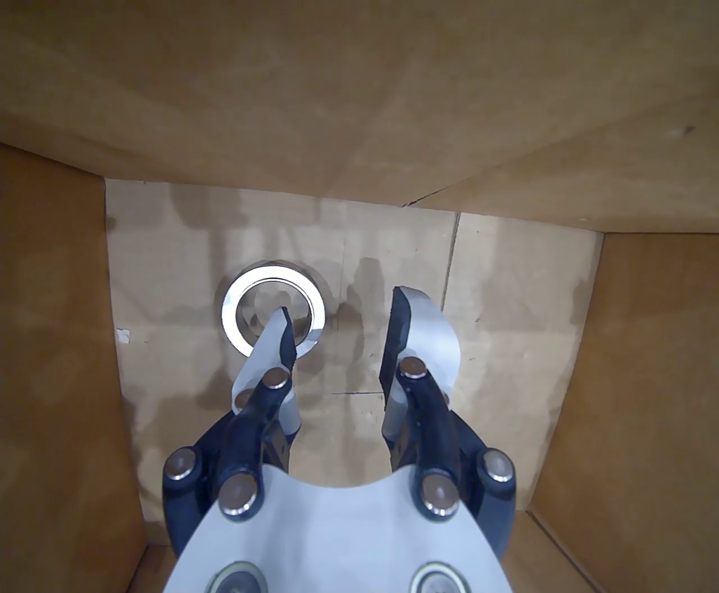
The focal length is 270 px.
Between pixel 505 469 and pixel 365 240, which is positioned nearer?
pixel 505 469

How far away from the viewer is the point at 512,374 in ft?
0.61

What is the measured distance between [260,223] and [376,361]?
105mm

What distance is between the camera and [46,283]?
0.10 metres

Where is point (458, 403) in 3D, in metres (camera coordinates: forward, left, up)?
(0.185, -0.073, -0.072)

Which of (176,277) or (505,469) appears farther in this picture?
(176,277)

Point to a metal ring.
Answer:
(274, 274)

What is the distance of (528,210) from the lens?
135 mm

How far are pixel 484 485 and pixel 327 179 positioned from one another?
0.381 ft

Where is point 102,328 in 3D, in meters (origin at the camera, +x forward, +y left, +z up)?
(0.133, 0.124, -0.014)

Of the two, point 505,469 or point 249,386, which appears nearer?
point 505,469

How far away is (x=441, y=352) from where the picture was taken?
0.09 m

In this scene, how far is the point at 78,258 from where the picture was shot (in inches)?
4.56

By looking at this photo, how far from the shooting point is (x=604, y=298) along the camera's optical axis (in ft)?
0.56

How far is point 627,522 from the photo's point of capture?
144mm

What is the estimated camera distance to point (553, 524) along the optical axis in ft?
0.64

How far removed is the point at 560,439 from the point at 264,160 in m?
0.26

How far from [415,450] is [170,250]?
14.7cm
